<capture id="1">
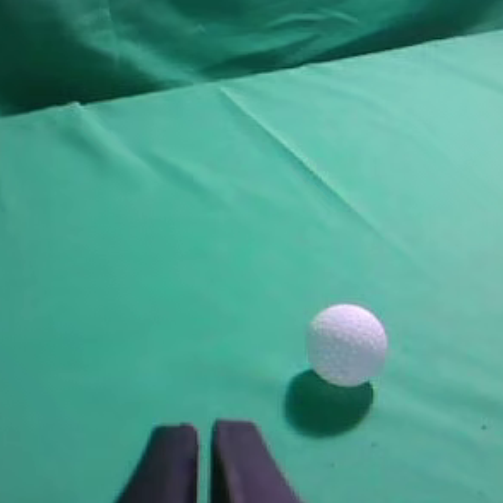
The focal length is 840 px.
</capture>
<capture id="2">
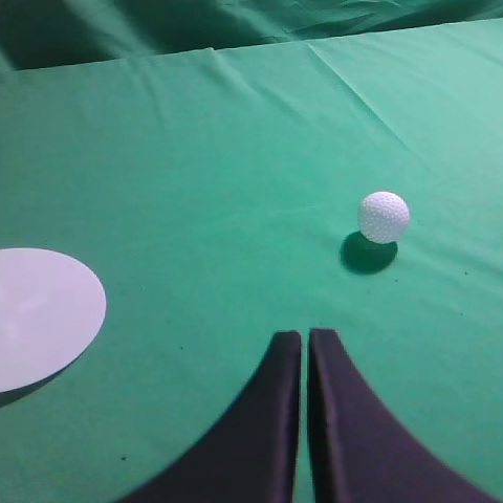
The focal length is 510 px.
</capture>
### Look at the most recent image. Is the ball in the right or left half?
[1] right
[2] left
1

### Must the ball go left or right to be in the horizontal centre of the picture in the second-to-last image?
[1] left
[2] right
1

